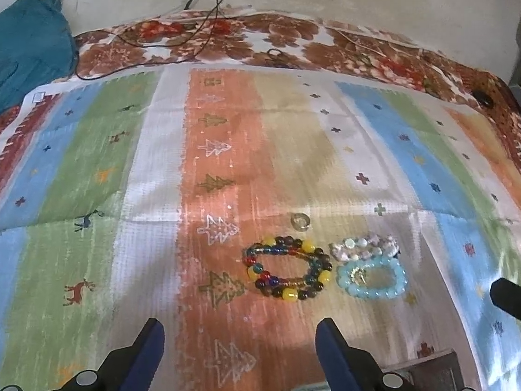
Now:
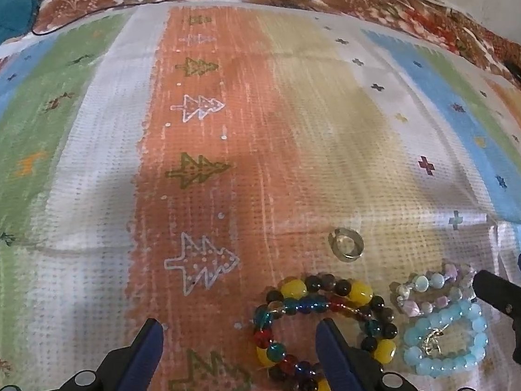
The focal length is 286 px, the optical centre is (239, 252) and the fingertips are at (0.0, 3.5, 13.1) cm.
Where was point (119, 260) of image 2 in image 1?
[172, 227]
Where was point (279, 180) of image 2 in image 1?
[262, 188]
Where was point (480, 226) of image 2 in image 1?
[401, 213]
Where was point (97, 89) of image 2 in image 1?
[147, 131]
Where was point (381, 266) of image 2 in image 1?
[323, 234]
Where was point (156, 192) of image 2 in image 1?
[192, 193]
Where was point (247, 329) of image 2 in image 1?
[243, 262]
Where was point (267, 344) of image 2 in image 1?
[253, 265]
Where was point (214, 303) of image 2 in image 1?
[225, 249]
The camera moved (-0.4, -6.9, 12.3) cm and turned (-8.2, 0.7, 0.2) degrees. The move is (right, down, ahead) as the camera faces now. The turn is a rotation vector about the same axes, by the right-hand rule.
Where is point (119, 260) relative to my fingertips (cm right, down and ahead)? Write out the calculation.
In image 1: (172, 227)
Lens distortion: small
With the camera's turn undone = (172, 227) rotated by (8.2, -0.7, -0.2) degrees = (167, 185)
Parallax in y = 185 - 260 = -75 px
Pixels from centre = 185 - 252 = -67 px
Depth = (focal length * move down - pixels from centre * move ahead) / parallax = (286 * (-6.9) - (-67) * 12.3) / (-75) = (-1973.4 - (-824.1)) / (-75) = -1149.3 / (-75) = 15.3 cm
Right of the camera: about -6.8 cm
Down from the camera: about 0.4 cm
From the fingertips = (right, down, depth) - fingertips = (-6.8, 0.4, 15.3) - (0.0, 3.5, 13.1) = (-6.8, -3.1, 2.2) cm
Would the fingertips close on that exact spot? no
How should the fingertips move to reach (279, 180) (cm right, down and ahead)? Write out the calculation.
In image 1: (262, 188)
Lens distortion: small
With the camera's turn undone = (262, 188) rotated by (8.2, -0.7, -0.2) degrees = (259, 143)
Parallax in y = 143 - 180 = -37 px
Pixels from centre = 143 - 252 = -109 px
Depth = (focal length * move down - pixels from centre * move ahead) / parallax = (286 * (-6.9) - (-109) * 12.3) / (-37) = (-1973.4 - (-1340.7)) / (-37) = -632.7 / (-37) = 17.1 cm
Right of the camera: about 2.5 cm
Down from the camera: about -4.4 cm
From the fingertips = (right, down, depth) - fingertips = (2.5, -4.4, 17.1) - (0.0, 3.5, 13.1) = (2.5, -7.9, 4.0) cm
Would the fingertips close on that exact spot? no
